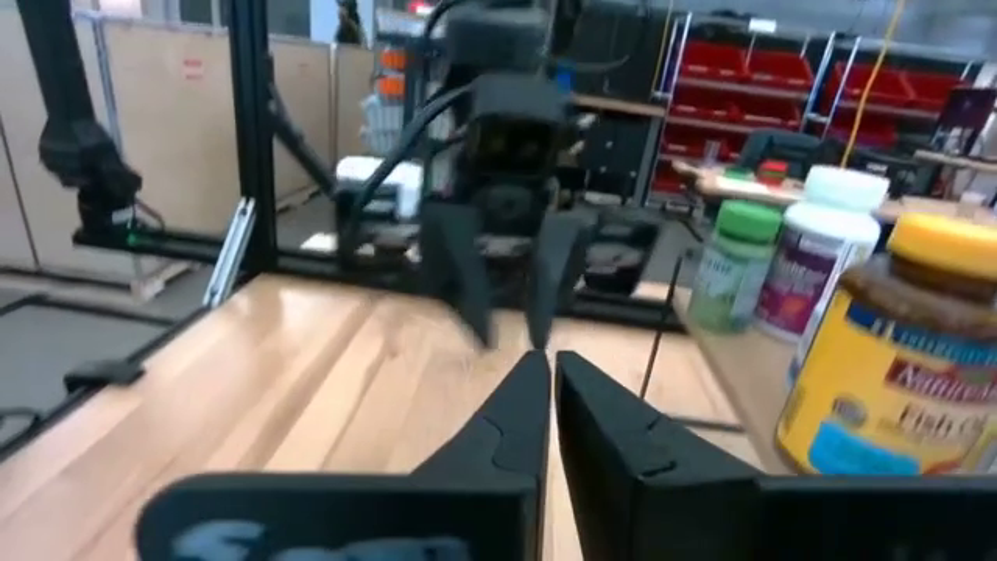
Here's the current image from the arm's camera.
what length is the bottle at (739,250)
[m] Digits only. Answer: 0.102
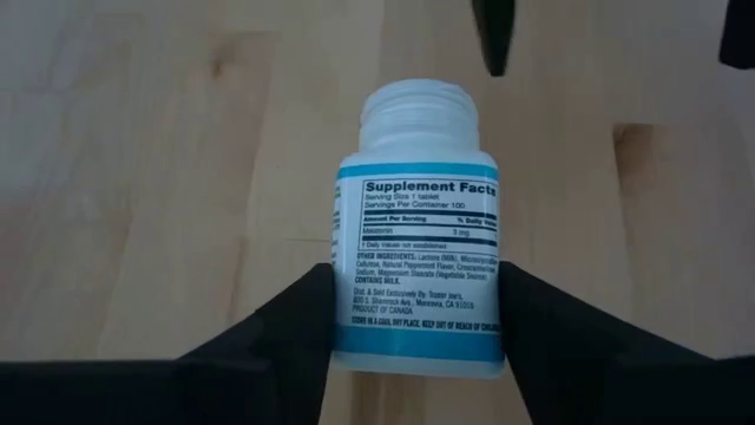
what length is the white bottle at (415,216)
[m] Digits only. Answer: 0.083
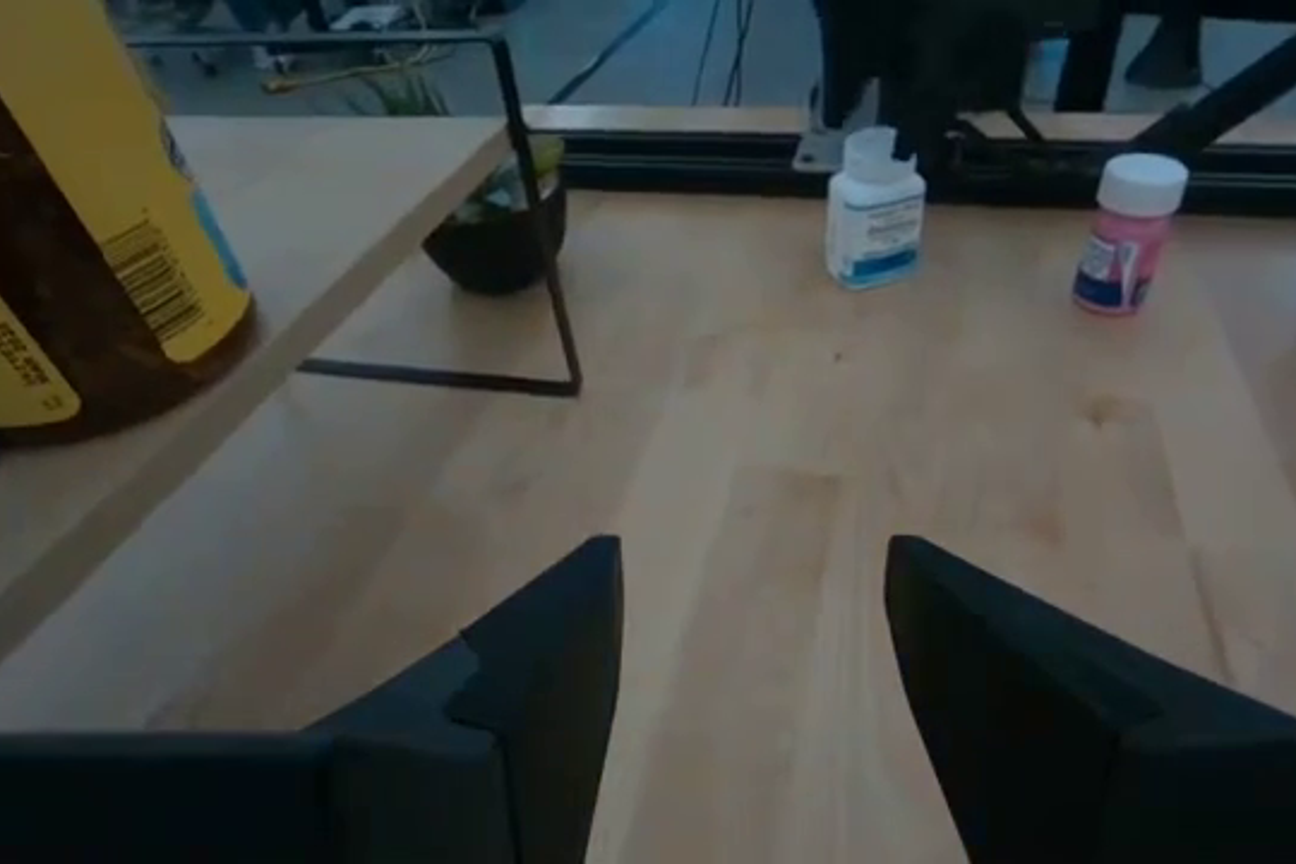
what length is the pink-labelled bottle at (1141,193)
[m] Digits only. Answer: 0.084
